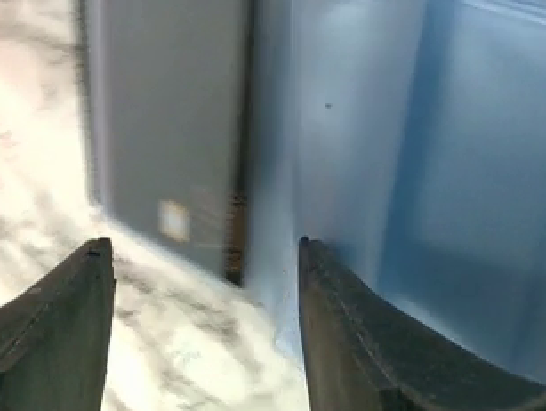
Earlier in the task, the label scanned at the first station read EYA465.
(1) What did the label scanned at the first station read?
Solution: EYA465
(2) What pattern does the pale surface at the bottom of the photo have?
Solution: A marbled pattern
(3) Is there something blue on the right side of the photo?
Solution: Yes, there is
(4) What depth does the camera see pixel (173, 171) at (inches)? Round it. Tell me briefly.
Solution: Its depth is about 7 inches.
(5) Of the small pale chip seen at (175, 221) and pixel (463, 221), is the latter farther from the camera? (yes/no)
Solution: No.
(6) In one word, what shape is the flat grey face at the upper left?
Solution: Rectangular
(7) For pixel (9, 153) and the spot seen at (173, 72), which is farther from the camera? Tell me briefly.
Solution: I'd go with pixel (9, 153).
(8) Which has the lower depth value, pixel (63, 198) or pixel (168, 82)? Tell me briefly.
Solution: Looks like pixel (168, 82).
